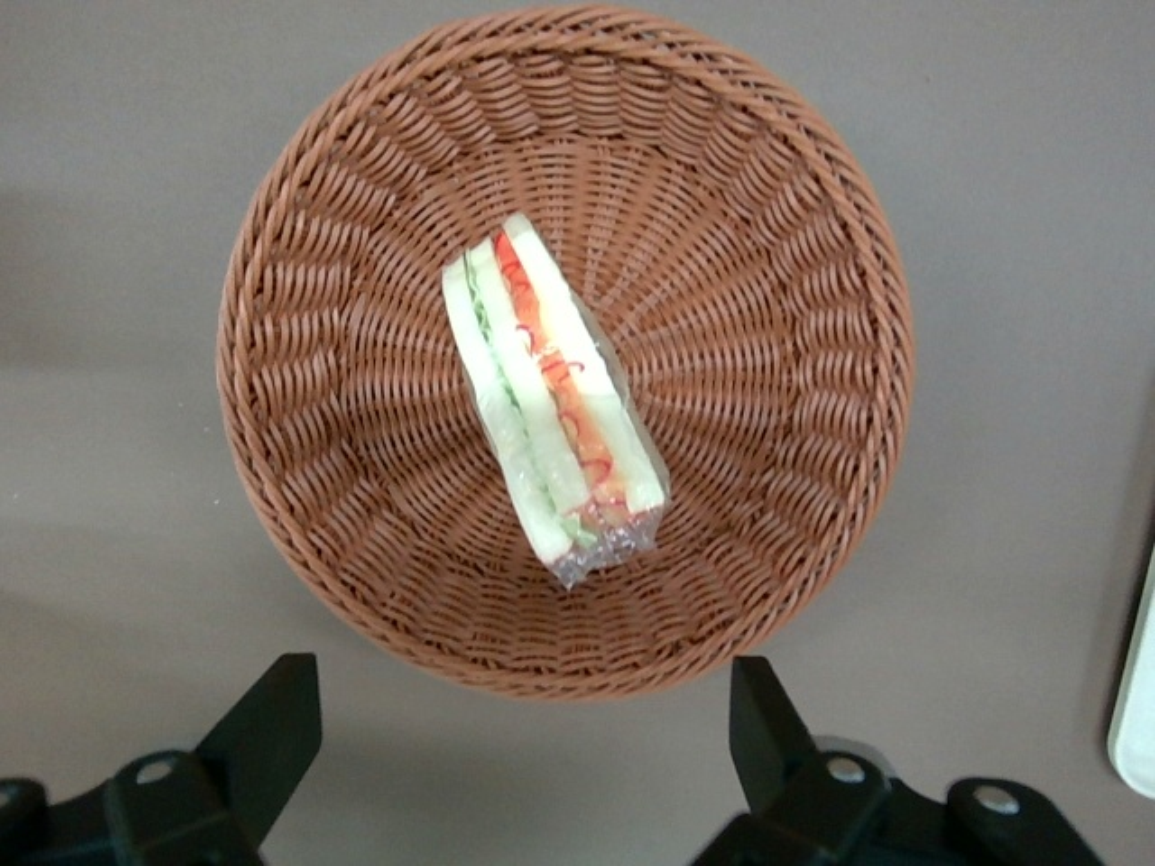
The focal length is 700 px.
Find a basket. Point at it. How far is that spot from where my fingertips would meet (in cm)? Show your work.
Where the fingertips would meet: at (530, 666), depth ≈ 16.3 cm
Basket: at (345, 543), depth ≈ 32.6 cm
Ahead = object depth − fingertip depth = 32.6 − 16.3 = 16.3 cm
Right of the fingertips ≈ -9.8 cm
Down from the fingertips ≈ -0.5 cm
Total distance = √(ahead² + right² + down²) = √(16.3² + (-9.8)² + (-0.5)²) = 19.0 cm
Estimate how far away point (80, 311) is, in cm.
34.1
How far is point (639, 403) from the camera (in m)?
0.335
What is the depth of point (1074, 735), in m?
0.392
